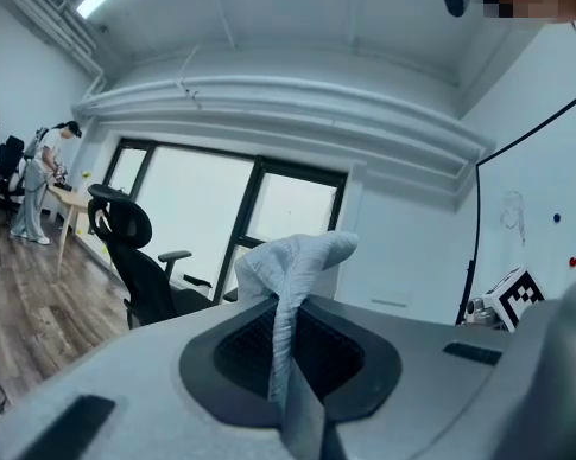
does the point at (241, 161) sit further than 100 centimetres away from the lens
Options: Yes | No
Yes

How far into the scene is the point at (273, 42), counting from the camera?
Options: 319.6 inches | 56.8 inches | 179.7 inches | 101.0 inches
56.8 inches

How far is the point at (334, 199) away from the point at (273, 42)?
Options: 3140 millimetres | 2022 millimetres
2022 millimetres

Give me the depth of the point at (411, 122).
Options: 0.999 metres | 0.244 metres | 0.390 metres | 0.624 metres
0.999 metres

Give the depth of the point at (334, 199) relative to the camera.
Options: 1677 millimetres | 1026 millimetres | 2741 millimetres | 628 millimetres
1677 millimetres

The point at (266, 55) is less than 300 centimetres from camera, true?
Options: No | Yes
Yes

